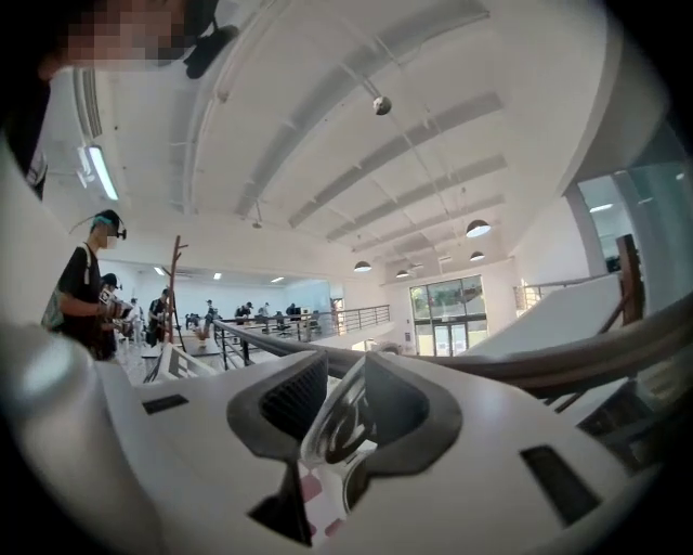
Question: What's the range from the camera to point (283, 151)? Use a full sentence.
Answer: Point (283, 151) has a depth from the camera of 231 centimeters.

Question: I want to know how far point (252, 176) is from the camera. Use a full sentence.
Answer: Looking through the camera, point (252, 176) is about 270 centimeters away.

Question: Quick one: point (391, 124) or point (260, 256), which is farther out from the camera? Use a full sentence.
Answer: Of point (260, 256) and point (391, 124), the camera is farther from point (260, 256).

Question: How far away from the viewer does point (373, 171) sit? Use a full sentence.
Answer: From the lens, point (373, 171) is about 293 centimeters away.

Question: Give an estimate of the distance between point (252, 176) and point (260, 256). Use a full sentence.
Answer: The direct distance between point (252, 176) and point (260, 256) works out to 219 centimeters.

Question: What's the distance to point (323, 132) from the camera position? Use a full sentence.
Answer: The camera is separated from point (323, 132) by 214 centimeters.

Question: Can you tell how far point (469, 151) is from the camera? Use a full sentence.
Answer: The distance from the camera to point (469, 151) is 235 centimeters.

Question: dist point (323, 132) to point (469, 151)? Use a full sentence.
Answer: Taking depth into account, point (323, 132) and point (469, 151) are 288 centimeters apart.

